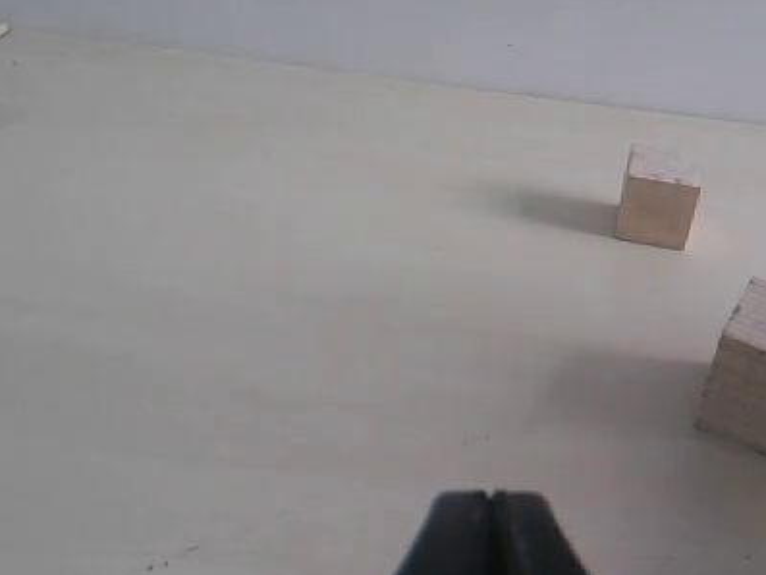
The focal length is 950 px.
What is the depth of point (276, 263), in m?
0.47
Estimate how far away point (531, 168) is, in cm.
58.0
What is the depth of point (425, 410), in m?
0.39
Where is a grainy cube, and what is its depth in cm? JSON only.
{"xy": [660, 190], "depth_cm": 50.0}
